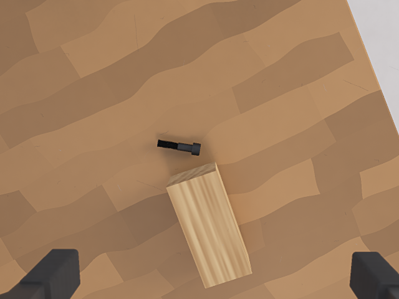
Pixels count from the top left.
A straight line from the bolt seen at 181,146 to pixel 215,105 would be 4 centimeters long.
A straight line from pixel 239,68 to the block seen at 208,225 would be 11 centimeters long.
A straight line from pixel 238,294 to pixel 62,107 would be 20 centimeters long.
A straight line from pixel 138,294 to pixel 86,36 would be 21 centimeters long.
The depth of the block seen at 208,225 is 24 centimeters.
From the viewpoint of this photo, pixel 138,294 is 29 centimeters away.
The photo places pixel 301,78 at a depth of 25 centimeters.
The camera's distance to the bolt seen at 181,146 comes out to 25 centimeters.
